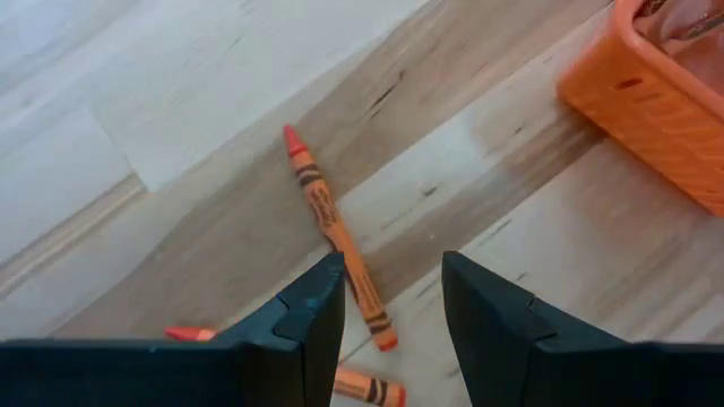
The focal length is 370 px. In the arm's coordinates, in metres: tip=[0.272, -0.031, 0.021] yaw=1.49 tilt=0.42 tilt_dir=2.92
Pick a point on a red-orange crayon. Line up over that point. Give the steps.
Red-orange crayon: pixel (310, 176)
Spot straight below the gripper: (385, 261)
Error right in the picture ~ -0.029 m
Error up in the picture ~ 0.032 m
Picture right, in the arm's axes = (cos(yaw), sin(yaw)) = (cos(1.49), sin(1.49)) = (0.081, 0.997)
Picture up, in the arm's axes = (-sin(yaw), cos(yaw)) = (-0.997, 0.081)
Move = error right * picture right + error up * picture up = -0.029 * (0.081, 0.997) + 0.032 * (-0.997, 0.081) = (-0.034, -0.026) m
New position = tip + move = (0.272, -0.031) + (-0.034, -0.026) = (0.238, -0.057) m
Distance to move = sqrt((-0.034)**2 + (-0.026)**2) = 0.043 m
Lined up already (within 0.02 m)? 0.043 >= 0.02, so no
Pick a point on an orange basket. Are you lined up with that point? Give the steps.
Orange basket: pixel (639, 95)
Spot straight below the gripper: (385, 261)
Error right in the picture ~ 0.074 m
Error up in the picture ~ 0.052 m
Picture right, in the arm's axes = (cos(yaw), sin(yaw)) = (cos(1.49), sin(1.49)) = (0.081, 0.997)
Picture up, in the arm's axes = (-sin(yaw), cos(yaw)) = (-0.997, 0.081)
Move = error right * picture right + error up * picture up = 0.074 * (0.081, 0.997) + 0.052 * (-0.997, 0.081) = (-0.046, 0.078) m
New position = tip + move = (0.272, -0.031) + (-0.046, 0.078) = (0.226, 0.047) m
Distance to move = sqrt((-0.046)**2 + 0.078**2) = 0.091 m
Lined up (within 0.02 m)? 0.091 >= 0.02, so no
